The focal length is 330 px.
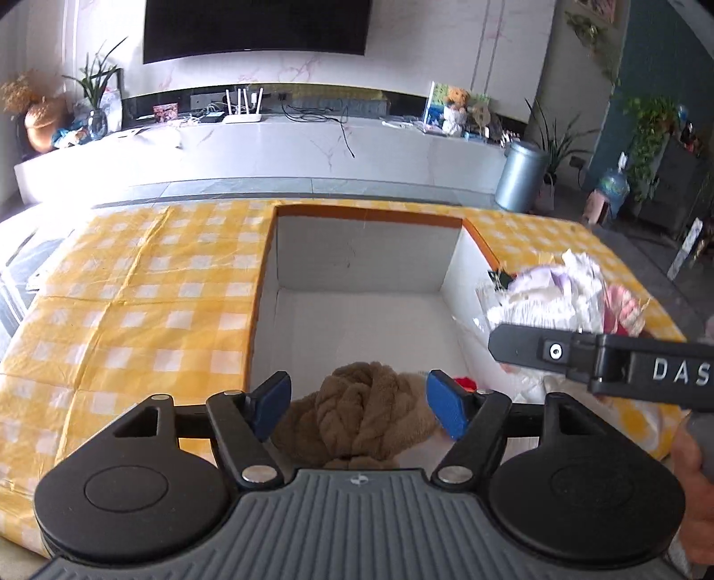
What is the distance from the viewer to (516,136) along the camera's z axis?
71.22 inches

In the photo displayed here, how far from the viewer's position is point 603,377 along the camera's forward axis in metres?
0.085

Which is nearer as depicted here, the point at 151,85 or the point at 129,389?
the point at 129,389

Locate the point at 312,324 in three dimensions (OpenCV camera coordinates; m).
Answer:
(-0.052, 0.027, 0.364)

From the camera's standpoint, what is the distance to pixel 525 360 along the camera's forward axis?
12.5 cm

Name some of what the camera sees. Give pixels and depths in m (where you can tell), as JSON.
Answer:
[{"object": "orange-rimmed white box", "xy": [371, 214], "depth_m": 0.345}, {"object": "brown braided plush toy", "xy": [357, 415]}]

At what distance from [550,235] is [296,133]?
133.2 centimetres

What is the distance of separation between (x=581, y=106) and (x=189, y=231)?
265.3 centimetres

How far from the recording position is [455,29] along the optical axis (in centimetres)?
139.2

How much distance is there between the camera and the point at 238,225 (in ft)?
1.664

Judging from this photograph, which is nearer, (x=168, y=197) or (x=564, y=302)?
(x=564, y=302)

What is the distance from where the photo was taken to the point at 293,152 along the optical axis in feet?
5.187

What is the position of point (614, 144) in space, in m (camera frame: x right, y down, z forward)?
(2.116, -1.284, 1.938)

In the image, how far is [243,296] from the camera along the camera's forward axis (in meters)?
0.389

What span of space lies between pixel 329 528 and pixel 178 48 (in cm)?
198.5

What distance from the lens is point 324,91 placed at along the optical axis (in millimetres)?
1608

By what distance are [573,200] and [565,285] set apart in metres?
2.668

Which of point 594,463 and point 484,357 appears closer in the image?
point 594,463
